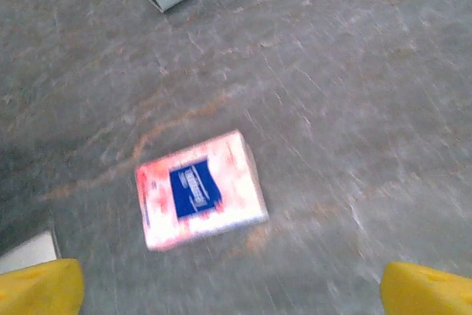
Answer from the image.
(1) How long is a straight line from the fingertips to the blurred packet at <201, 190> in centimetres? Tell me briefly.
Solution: Distance is 9 cm.
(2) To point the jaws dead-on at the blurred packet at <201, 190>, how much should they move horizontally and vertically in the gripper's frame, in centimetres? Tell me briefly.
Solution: Shift 2 cm to the left and 2 cm down.
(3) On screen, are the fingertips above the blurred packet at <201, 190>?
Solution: No.
